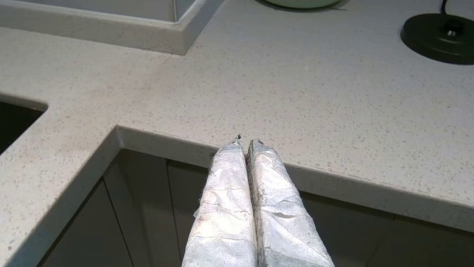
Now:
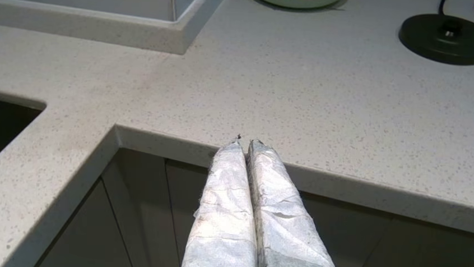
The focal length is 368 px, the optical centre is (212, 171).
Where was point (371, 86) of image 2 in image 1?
[372, 86]
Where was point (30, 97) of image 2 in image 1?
[32, 98]
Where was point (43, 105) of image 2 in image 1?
[45, 106]
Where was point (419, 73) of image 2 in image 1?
[421, 72]
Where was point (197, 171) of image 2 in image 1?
[198, 172]
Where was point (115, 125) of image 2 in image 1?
[116, 126]
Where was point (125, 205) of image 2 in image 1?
[126, 206]
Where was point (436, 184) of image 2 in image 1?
[438, 185]
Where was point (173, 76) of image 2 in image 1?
[174, 77]
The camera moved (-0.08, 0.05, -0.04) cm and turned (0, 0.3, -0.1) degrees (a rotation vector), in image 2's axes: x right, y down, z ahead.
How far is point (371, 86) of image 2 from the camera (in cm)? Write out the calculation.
In image 1: (372, 86)
Lens distortion: small
Without the rotation = (372, 86) rotated by (0, -0.3, 0.1) degrees = (370, 86)
Parallax in x = 370 - 371 = -1 px, too small to triangulate
Depth ≈ 50.8 cm
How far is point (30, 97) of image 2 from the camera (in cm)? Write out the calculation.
In image 1: (32, 98)
Lens distortion: small
Without the rotation = (32, 98) rotated by (0, -0.3, 0.1) degrees = (30, 97)
Parallax in x = 30 - 30 = 0 px, too small to triangulate
Depth ≈ 50.1 cm
